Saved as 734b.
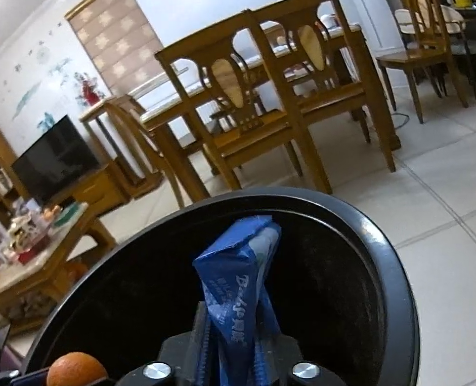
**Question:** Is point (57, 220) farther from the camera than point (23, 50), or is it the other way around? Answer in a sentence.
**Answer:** Between point (57, 220) and point (23, 50), the one lying at greater depth is point (23, 50).

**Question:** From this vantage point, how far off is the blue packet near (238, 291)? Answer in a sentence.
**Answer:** In this image, the depth of the blue packet near (238, 291) is roughly 10 centimeters.

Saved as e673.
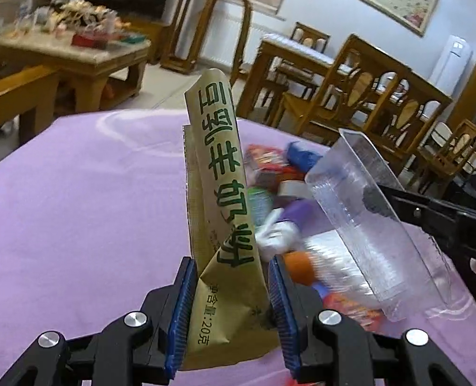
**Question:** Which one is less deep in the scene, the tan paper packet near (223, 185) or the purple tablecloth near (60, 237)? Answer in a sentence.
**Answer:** In this photo, of the tan paper packet near (223, 185) and the purple tablecloth near (60, 237), the one closer to the camera is the tan paper packet.

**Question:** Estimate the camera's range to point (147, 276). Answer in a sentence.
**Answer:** From where the picture was taken, point (147, 276) is about 20 centimeters away.

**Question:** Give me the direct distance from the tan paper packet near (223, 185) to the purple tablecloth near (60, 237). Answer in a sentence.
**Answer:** The direct distance between the tan paper packet near (223, 185) and the purple tablecloth near (60, 237) works out to 16 centimeters.

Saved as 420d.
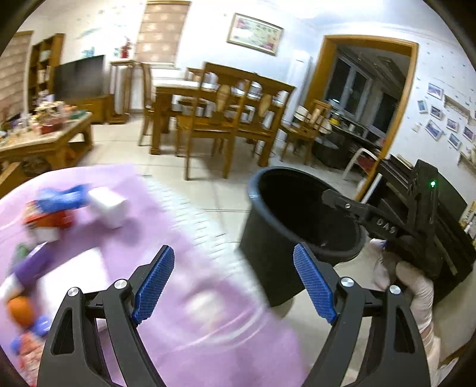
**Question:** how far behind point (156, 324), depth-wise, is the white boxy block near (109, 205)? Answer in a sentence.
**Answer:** How much farther the white boxy block near (109, 205) is than point (156, 324) from the camera: 6 centimeters.

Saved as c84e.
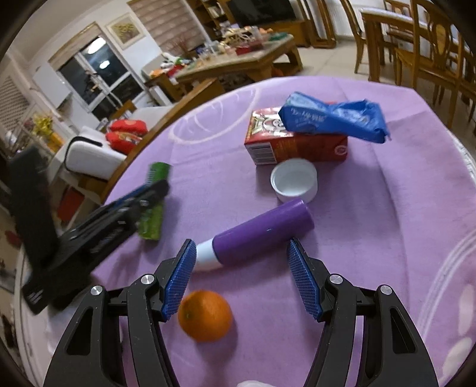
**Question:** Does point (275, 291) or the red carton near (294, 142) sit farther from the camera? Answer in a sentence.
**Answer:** When point (275, 291) and the red carton near (294, 142) are compared by camera distance, the farther is the red carton near (294, 142).

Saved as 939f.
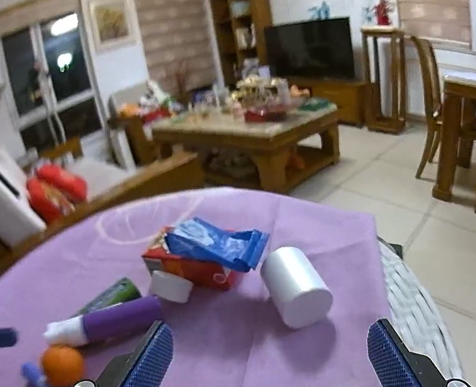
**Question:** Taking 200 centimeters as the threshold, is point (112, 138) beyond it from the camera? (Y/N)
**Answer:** Y

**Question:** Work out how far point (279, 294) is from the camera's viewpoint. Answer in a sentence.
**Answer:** The camera is separated from point (279, 294) by 20 centimeters.

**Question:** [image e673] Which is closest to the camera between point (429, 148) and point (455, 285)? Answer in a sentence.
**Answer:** Between point (429, 148) and point (455, 285), the one closer to the camera is point (455, 285).

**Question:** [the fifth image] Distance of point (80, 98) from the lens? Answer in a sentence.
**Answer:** The distance between the camera and point (80, 98) comes out to 318 centimeters.

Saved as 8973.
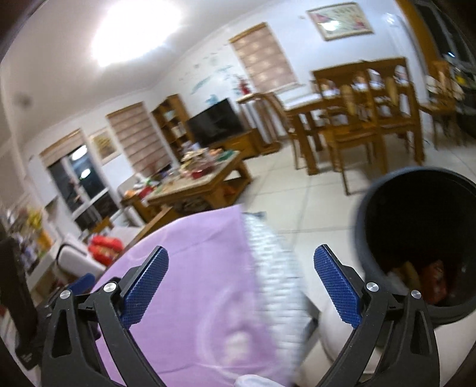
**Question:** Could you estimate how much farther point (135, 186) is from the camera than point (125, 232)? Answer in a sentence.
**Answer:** Behind point (125, 232), at a greater camera distance, sits point (135, 186), by 126 centimeters.

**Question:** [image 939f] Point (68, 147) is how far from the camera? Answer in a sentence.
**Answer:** The z-distance from the camera to point (68, 147) is 261 centimeters.

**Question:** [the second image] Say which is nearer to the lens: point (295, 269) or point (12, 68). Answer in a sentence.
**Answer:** Comparing point (295, 269) with point (12, 68), the nearer to the camera is point (295, 269).

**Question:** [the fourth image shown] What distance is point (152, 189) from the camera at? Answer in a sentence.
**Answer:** The camera sees point (152, 189) at a depth of 18 centimeters.

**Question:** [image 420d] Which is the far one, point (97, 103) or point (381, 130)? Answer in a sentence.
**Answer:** Of point (97, 103) and point (381, 130), the one with the larger depth is point (381, 130).

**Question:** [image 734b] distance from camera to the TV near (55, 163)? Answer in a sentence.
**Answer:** From the lens, the TV near (55, 163) is about 315 centimeters away.

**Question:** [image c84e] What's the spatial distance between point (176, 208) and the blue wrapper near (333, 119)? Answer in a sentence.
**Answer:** Point (176, 208) and the blue wrapper near (333, 119) are 19 centimeters apart.

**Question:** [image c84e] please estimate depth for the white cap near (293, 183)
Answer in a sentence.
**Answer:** The white cap near (293, 183) has a depth from the camera of 15 centimeters.

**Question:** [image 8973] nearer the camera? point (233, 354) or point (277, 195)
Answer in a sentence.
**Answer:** Of point (233, 354) and point (277, 195), the one in front from the camera's view is point (233, 354).

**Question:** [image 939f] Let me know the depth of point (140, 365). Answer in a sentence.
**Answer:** Point (140, 365) lies at roughly 8 centimeters from the camera.

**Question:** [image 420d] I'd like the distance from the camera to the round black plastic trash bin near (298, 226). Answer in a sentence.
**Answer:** The estimated depth of the round black plastic trash bin near (298, 226) from the camera is 50 centimeters.

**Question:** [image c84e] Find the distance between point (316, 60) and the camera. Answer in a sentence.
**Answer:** The range from the camera to point (316, 60) is 171 centimeters.

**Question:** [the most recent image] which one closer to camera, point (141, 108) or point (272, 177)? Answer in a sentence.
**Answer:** Looking at point (141, 108) and point (272, 177), the camera sits closer to point (272, 177).

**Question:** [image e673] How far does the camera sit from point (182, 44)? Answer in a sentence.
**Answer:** Point (182, 44) appears at a camera distance of 304 centimeters.

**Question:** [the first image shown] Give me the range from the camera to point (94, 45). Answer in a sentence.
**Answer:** Relative to the camera, point (94, 45) sits at a depth of 296 centimeters.

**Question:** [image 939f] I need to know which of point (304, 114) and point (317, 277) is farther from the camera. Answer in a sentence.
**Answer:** Between point (304, 114) and point (317, 277), the one lying at greater depth is point (304, 114).

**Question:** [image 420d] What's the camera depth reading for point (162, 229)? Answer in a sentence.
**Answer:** The picture puts point (162, 229) at a depth of 21 centimeters.

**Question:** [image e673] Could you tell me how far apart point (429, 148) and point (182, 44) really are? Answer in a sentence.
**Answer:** In the real scene, point (429, 148) and point (182, 44) are separated by 313 centimeters, point to point.

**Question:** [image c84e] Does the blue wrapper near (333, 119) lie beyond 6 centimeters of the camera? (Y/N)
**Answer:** Y

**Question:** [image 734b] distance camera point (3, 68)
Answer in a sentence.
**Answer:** Point (3, 68) is at a depth of 293 centimeters.

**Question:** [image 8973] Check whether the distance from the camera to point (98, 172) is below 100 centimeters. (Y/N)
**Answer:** N

